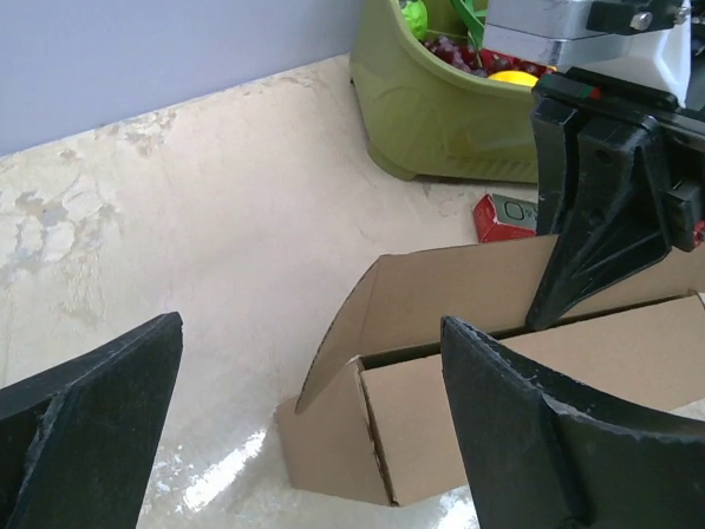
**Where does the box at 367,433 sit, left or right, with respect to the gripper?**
Right

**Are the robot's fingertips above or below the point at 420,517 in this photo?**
Above

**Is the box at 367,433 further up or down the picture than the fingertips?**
Down

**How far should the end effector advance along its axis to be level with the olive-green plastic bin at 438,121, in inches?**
13.1 in

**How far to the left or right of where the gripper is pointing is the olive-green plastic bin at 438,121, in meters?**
0.117 m to the right

